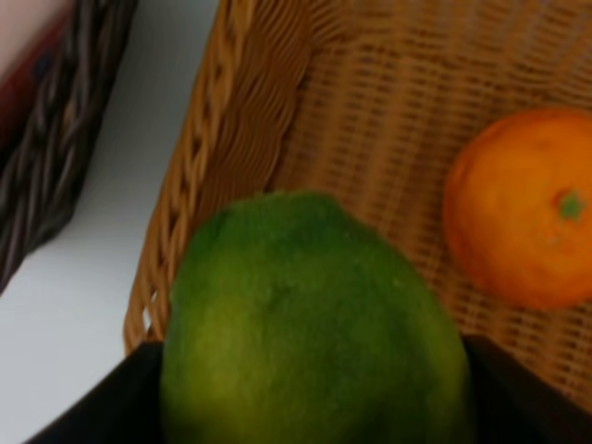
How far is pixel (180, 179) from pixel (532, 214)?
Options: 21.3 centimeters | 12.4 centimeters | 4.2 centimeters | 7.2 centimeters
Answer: 12.4 centimeters
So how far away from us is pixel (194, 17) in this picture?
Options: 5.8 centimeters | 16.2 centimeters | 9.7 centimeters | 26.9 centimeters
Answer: 26.9 centimeters
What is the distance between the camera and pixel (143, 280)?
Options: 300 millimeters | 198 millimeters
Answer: 198 millimeters
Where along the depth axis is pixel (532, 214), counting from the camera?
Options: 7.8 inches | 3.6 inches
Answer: 7.8 inches
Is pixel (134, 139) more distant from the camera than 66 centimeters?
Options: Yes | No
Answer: No
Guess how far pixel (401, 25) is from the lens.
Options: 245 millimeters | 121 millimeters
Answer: 245 millimeters
